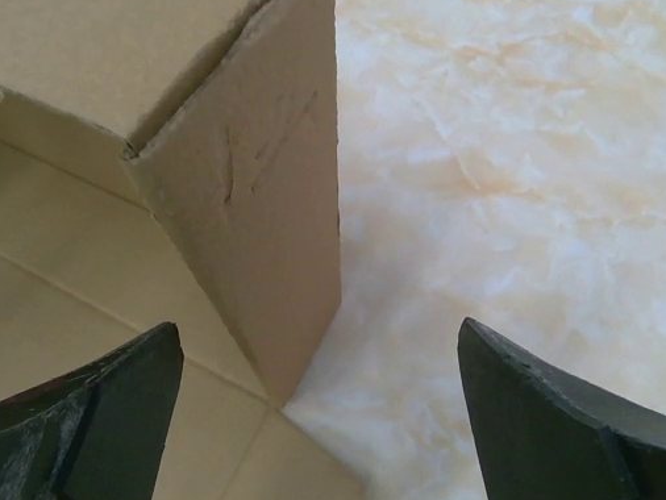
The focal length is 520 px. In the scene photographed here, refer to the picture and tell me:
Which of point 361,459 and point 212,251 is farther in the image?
point 361,459

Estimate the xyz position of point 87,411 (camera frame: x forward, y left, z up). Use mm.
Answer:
(89, 43, -28)

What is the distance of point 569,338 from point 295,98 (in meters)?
0.193

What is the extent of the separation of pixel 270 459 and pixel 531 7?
0.315 meters

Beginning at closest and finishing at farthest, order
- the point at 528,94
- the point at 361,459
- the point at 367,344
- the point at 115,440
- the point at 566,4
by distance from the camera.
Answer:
the point at 115,440 < the point at 361,459 < the point at 367,344 < the point at 528,94 < the point at 566,4

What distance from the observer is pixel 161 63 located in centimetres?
8.0

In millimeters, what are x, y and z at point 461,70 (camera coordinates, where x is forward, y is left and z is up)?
(316, -78, 109)

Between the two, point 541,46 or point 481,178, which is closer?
point 481,178

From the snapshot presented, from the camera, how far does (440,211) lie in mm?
276

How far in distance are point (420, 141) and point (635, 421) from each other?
0.233 m

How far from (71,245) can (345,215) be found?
0.149 m

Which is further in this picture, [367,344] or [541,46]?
[541,46]

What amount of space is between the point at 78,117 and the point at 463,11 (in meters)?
0.319

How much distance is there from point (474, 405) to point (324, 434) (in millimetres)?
113

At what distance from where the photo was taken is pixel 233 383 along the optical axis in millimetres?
242

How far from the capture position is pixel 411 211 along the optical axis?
27.7cm

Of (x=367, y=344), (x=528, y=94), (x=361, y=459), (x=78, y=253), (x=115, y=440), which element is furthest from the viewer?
(x=528, y=94)

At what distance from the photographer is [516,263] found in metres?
0.261

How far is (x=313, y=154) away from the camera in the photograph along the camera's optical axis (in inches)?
5.41

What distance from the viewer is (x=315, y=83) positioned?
119 millimetres

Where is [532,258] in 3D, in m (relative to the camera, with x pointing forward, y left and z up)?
(0.262, -0.102, -0.004)

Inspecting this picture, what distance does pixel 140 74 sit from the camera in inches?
3.10

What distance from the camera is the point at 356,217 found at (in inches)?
10.90
